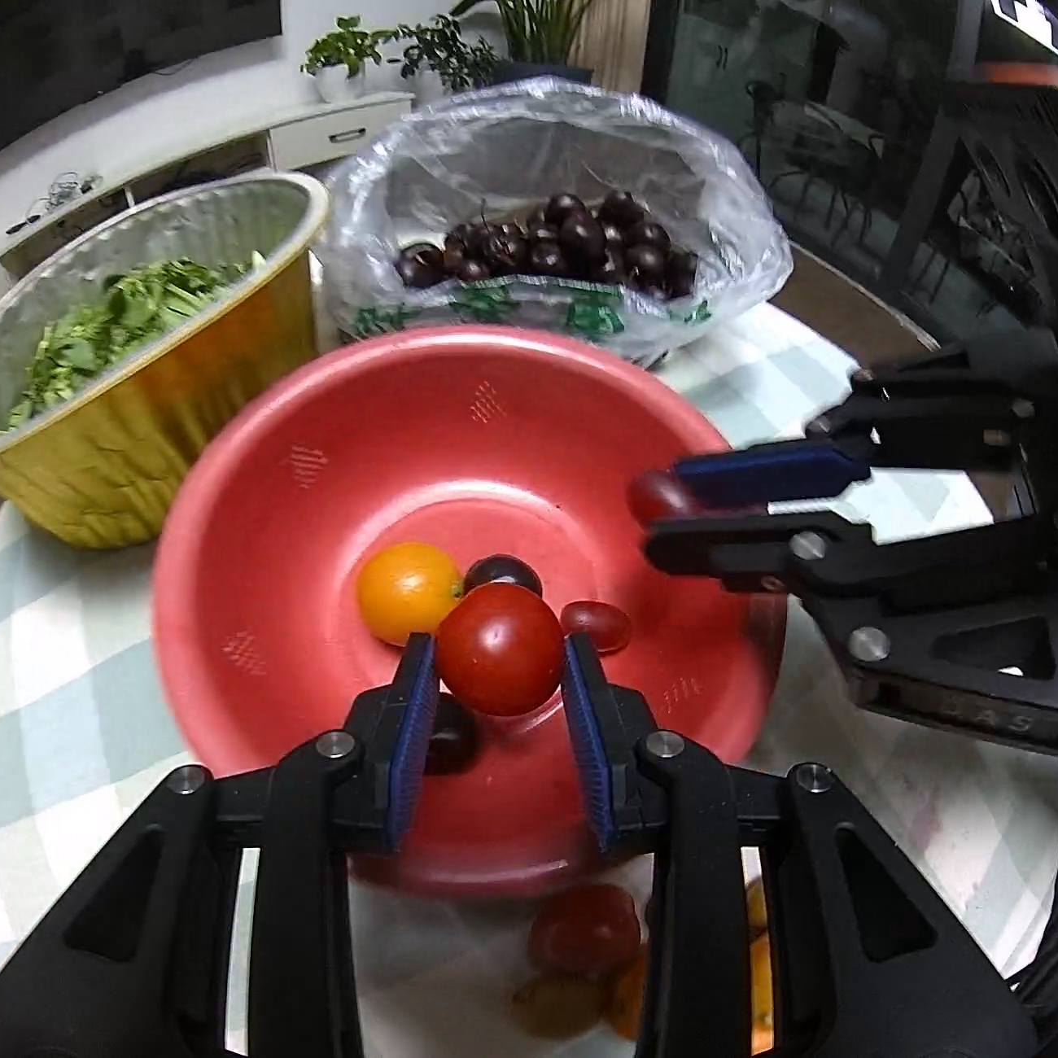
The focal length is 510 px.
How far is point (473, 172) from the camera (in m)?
0.249
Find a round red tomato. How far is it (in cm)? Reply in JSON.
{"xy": [502, 640], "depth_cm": 11.2}
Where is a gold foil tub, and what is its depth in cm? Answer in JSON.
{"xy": [95, 468], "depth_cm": 15.1}
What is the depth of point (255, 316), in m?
0.167
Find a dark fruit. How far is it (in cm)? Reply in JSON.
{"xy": [497, 567], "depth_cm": 17.4}
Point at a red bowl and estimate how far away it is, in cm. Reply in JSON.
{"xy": [474, 442], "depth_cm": 21.7}
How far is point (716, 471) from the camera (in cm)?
13.4
